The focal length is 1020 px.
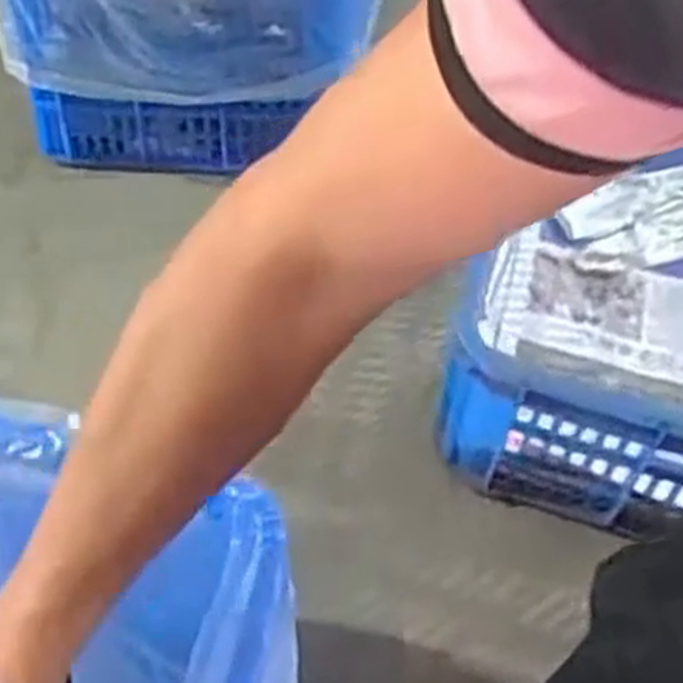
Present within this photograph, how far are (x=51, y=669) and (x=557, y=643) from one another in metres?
0.461

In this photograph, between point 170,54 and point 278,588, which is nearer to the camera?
point 278,588

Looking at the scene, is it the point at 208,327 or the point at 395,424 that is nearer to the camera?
the point at 208,327

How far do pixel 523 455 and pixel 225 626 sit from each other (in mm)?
356

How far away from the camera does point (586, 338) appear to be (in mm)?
963

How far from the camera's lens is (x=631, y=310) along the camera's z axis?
3.219 feet

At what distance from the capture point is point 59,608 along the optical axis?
45.4cm

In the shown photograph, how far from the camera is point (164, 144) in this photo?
1.062 metres

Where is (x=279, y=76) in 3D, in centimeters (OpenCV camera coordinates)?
(-5.9, -25.4, 96.0)

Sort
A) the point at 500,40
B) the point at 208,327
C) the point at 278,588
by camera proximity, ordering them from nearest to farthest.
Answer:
1. the point at 500,40
2. the point at 208,327
3. the point at 278,588

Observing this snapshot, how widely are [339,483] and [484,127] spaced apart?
61.1cm

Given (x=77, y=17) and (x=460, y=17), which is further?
(x=77, y=17)

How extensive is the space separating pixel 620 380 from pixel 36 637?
624 millimetres

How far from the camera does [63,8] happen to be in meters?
0.891

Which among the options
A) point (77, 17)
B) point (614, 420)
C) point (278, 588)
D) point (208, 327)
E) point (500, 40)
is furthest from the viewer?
point (77, 17)

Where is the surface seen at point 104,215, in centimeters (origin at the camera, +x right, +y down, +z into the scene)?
(-24.1, -12.8, 101.6)

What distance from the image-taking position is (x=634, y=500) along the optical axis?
817mm

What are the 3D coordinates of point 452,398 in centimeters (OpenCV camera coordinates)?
(8.7, 4.4, 83.9)

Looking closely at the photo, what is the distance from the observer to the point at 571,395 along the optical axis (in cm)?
76.3

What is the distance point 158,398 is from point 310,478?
1.537 feet

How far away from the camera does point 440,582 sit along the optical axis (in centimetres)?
83.4

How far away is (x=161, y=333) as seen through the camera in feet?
1.344

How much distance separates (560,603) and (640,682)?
0.499 metres
